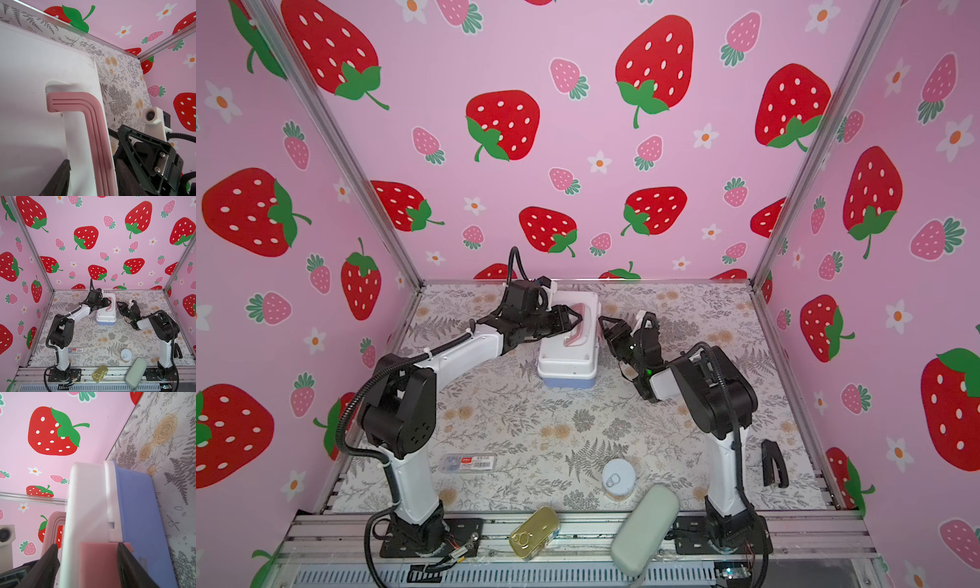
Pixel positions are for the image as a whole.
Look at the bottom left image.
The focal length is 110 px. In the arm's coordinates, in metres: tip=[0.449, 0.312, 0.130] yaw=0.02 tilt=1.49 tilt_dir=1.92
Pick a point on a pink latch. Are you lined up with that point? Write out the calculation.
Pink latch: pixel (95, 563)
Where the gripper would land if lowered straight down: (95, 551)
Gap right in the picture ≈ -0.005 m
Gap up in the picture ≈ -0.007 m
Picture right, in the arm's axes = (cos(yaw), sin(yaw)) = (cos(0.02), sin(0.02)) = (1.000, 0.020)
Picture up, in the arm's axes = (-sin(yaw), cos(yaw)) = (-0.020, 1.000)
Move = gap right × picture right + gap up × picture up = -0.005 × (1.000, 0.020) + (-0.007) × (-0.020, 1.000) = (-0.005, -0.007) m
New position = tip + move = (0.449, 0.312) + (-0.005, -0.007) = (0.444, 0.305) m
Distance to move = √((-0.005)² + (-0.007)²) = 0.009 m
Lined up (within 0.02 m)? 0.009 < 0.02, so yes
